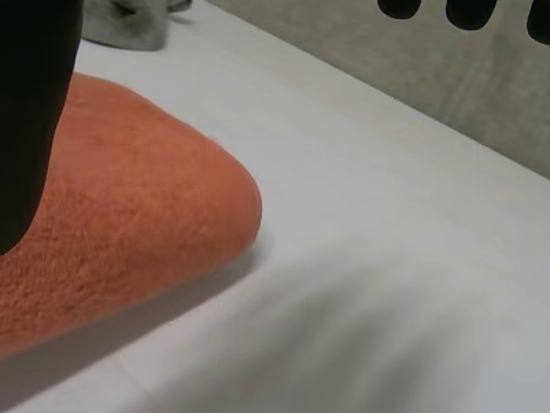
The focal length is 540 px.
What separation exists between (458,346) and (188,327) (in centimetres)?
14.0

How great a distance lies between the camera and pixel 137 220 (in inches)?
7.60

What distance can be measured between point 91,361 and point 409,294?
175 millimetres

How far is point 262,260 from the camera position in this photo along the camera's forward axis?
0.952ft

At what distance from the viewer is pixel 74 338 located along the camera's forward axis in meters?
0.211

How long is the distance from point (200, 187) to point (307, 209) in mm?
139

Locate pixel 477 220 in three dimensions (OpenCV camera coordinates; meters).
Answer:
(0.162, 0.011, 0.424)

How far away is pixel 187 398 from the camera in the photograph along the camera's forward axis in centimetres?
20.2

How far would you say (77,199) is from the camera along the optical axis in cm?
17.7

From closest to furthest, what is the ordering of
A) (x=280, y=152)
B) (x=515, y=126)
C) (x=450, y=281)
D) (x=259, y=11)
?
(x=450, y=281), (x=280, y=152), (x=515, y=126), (x=259, y=11)

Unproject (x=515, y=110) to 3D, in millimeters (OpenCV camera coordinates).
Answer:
(276, -111, 608)

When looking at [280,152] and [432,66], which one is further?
[432,66]

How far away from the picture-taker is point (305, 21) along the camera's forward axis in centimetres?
75.7

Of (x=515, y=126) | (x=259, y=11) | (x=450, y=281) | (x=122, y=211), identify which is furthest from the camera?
(x=259, y=11)

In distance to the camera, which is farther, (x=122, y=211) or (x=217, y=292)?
(x=217, y=292)

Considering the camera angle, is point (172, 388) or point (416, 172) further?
point (416, 172)

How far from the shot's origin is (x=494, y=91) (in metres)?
0.618

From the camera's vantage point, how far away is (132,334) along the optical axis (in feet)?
0.726

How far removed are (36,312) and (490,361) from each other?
0.216 metres

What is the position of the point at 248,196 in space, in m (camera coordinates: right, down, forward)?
(-0.012, -0.004, 0.251)

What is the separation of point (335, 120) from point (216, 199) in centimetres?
32.7

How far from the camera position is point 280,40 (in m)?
0.786

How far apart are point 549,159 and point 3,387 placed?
1.925ft
